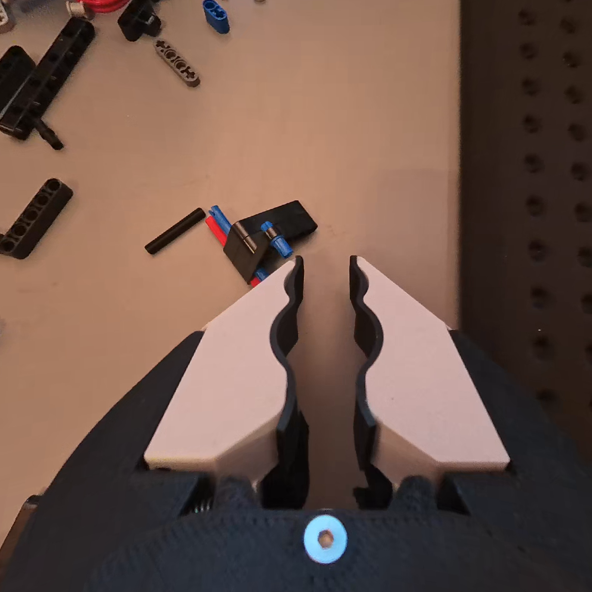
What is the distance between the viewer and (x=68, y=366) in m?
0.158

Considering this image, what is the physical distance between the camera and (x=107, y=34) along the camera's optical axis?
0.195 m

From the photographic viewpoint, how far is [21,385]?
0.515 ft

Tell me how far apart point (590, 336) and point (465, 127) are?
0.385 feet

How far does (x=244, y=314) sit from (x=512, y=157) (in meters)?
0.148

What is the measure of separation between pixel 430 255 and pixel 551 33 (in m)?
0.134

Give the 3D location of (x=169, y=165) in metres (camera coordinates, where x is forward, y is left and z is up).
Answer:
(0.179, 0.060, 0.064)

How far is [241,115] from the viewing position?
18.4cm

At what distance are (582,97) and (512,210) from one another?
7.7cm

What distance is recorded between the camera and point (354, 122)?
183 mm

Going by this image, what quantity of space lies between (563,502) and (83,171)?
21.3 centimetres

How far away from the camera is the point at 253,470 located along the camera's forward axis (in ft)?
0.230

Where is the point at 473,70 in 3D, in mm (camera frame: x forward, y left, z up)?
(177, -96, 120)

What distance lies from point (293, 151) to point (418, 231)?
3.00 inches

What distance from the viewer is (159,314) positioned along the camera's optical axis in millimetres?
163

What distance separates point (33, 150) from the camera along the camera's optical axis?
18.1 cm

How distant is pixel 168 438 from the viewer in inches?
2.73

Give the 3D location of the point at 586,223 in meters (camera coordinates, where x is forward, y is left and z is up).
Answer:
(0.147, -0.134, 0.033)
